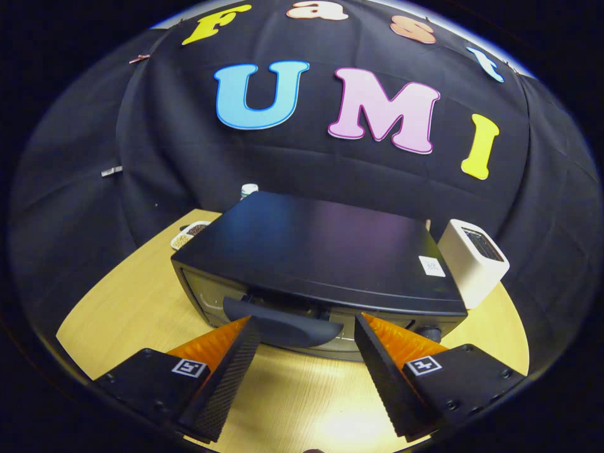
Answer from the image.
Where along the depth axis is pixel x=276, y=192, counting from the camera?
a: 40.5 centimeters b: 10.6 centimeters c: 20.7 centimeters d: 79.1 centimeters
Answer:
d
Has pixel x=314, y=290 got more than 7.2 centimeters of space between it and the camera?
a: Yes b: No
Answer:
a
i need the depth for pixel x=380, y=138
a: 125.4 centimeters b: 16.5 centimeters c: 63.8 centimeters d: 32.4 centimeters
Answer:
c
